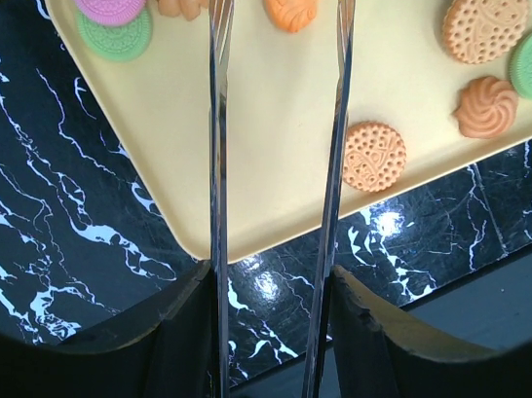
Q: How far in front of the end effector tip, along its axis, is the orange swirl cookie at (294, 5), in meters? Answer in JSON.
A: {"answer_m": 0.160}
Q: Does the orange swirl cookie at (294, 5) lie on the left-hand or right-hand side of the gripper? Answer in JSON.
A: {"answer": "right"}
